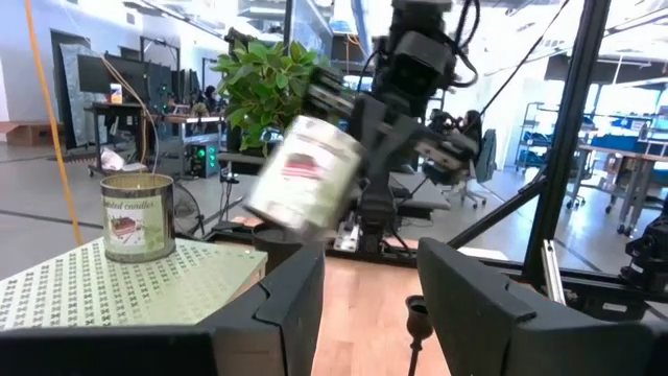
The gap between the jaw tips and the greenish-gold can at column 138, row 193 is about 13.8 inches.
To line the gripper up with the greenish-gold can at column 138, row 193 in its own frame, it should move 9.1 inches to the left and 2.9 inches down.
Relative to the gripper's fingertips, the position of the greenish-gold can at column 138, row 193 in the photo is higher.
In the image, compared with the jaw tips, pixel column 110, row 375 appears lower.
